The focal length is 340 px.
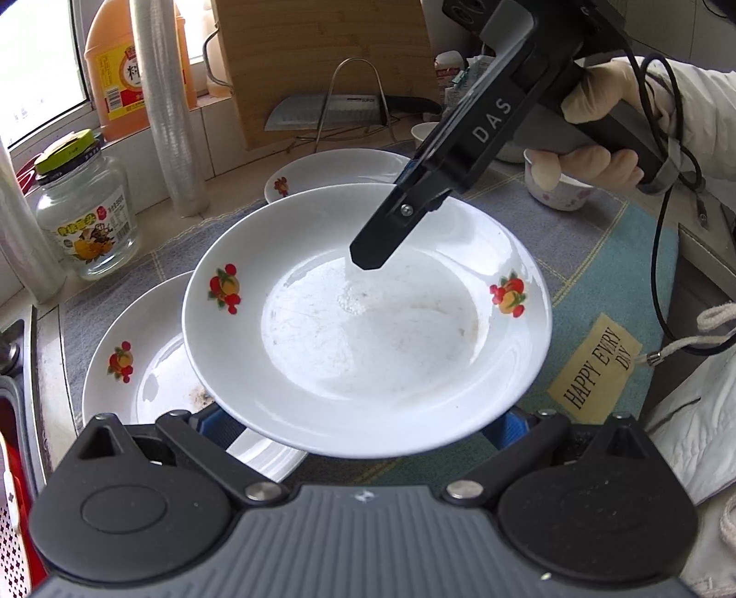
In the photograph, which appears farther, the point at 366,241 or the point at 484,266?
the point at 484,266

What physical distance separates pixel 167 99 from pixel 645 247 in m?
0.616

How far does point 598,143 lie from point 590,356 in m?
0.171

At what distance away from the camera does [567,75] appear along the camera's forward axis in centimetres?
12.2

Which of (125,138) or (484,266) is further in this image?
(125,138)

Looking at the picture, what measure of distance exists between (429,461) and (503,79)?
198 mm

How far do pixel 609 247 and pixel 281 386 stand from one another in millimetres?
407

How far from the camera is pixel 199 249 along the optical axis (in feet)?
1.048

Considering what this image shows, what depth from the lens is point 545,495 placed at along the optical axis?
0.174 ft

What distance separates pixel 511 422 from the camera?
0.104 meters

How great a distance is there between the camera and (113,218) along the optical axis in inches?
10.89

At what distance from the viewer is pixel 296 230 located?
20.9cm

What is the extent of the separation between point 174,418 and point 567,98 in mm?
223

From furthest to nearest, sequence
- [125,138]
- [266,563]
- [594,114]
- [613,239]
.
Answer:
[613,239]
[125,138]
[594,114]
[266,563]

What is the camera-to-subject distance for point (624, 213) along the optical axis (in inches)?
15.95

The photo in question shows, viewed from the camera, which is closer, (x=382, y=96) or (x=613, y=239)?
(x=613, y=239)

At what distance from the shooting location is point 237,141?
0.430m

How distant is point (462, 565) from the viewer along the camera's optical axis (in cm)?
4.1

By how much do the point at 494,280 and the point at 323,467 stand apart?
143 millimetres

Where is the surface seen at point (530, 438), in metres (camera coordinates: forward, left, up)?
(0.079, -0.044, -0.035)

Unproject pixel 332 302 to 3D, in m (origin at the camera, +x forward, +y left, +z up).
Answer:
(0.187, 0.017, 0.003)

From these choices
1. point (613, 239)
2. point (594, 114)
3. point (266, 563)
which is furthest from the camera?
point (613, 239)

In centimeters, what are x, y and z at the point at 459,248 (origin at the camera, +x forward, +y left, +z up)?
(19.8, -5.7, 3.6)
